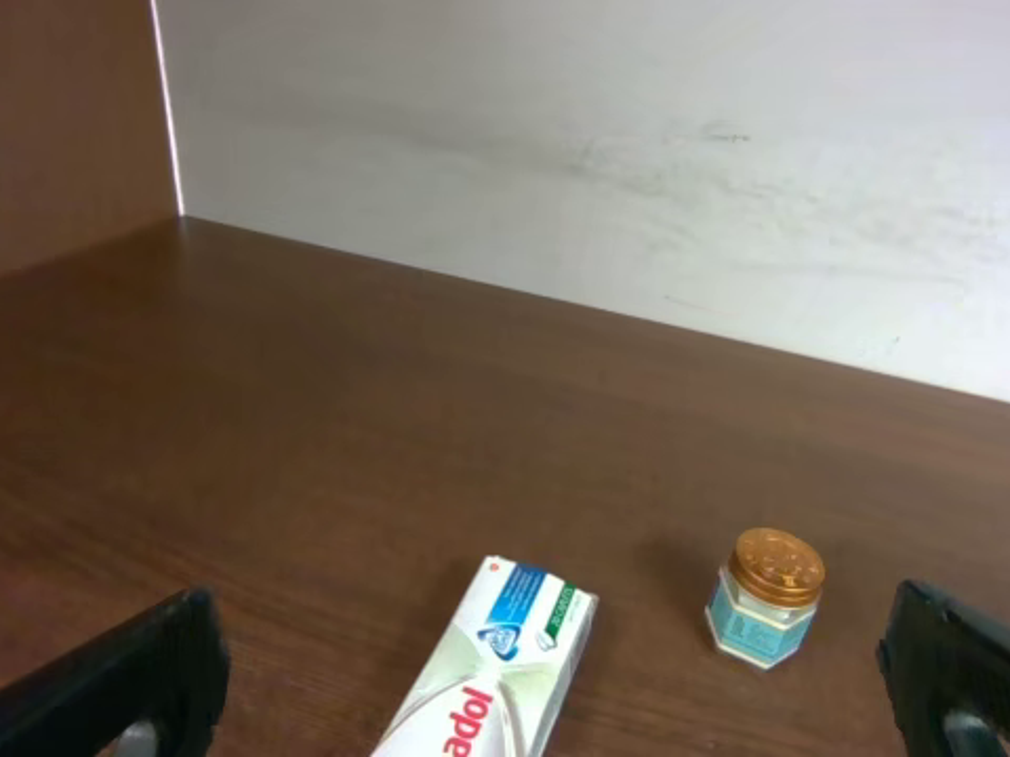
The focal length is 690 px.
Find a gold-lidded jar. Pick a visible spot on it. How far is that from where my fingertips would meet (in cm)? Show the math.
Where the fingertips would meet: at (555, 622), depth ≈ 9.5 cm
Gold-lidded jar: at (773, 575), depth ≈ 28.8 cm
Ahead = object depth - fingertip depth = 28.8 - 9.5 = 19.3 cm
Right of the fingertips ≈ 9.0 cm
Down from the fingertips ≈ 4.9 cm
Total distance = √(ahead² + right² + down²) = √(19.3² + 9.0² + 4.9²) = 21.9 cm
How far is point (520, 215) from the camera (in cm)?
62.7
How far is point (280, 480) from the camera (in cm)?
36.8
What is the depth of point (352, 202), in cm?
66.1
